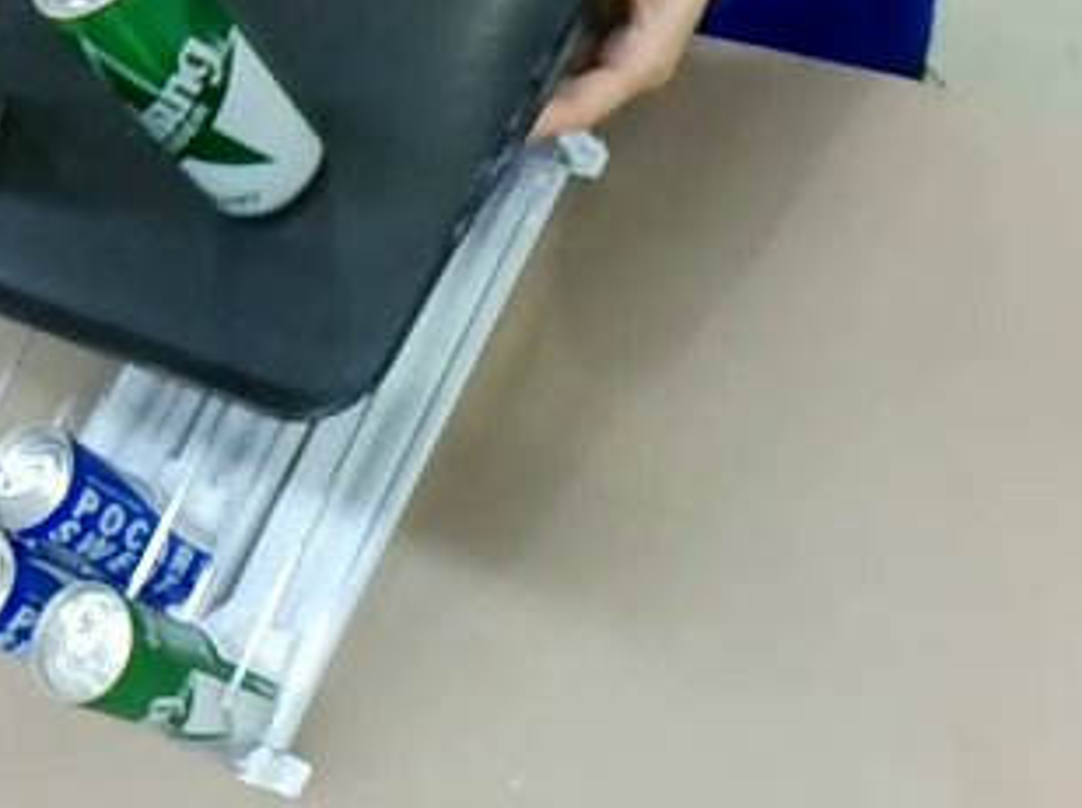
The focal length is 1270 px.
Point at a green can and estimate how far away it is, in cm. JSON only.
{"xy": [113, 655], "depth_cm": 50.4}
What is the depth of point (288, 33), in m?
0.541
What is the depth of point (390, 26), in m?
0.522
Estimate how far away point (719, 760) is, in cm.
55.0
